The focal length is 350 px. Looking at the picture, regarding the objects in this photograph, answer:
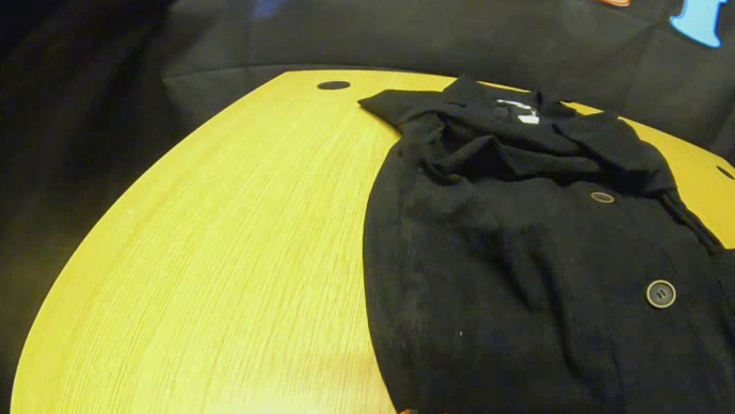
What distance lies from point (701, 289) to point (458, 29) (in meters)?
0.72

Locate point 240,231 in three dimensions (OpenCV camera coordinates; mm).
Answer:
(-87, 14, 220)

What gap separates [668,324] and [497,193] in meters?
0.15

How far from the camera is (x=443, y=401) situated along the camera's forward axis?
11.7 centimetres

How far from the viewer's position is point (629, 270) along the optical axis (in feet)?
0.53

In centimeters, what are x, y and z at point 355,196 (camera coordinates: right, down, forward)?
(-0.9, -0.9, 25.0)

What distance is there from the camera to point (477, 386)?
0.12 meters

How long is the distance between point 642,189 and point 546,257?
19.1cm

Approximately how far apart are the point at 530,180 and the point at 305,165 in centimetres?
18.6

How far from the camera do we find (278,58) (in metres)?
0.74

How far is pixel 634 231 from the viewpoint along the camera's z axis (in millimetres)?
194

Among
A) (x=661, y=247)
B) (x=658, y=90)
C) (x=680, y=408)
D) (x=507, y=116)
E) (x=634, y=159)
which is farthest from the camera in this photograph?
(x=658, y=90)

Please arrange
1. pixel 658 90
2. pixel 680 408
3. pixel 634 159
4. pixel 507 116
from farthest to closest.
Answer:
pixel 658 90
pixel 507 116
pixel 634 159
pixel 680 408

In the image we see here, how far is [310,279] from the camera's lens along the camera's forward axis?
7.27 inches

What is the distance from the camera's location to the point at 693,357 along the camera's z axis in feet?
0.34

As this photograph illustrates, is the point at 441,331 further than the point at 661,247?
No

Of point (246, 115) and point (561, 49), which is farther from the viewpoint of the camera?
point (561, 49)

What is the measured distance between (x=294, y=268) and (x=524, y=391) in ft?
0.47

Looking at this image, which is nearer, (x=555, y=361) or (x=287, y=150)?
(x=555, y=361)

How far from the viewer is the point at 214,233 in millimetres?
219

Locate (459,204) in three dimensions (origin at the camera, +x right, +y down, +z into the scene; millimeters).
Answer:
(58, -3, 211)

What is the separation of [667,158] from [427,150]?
47.4cm

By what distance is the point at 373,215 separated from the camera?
0.22 metres
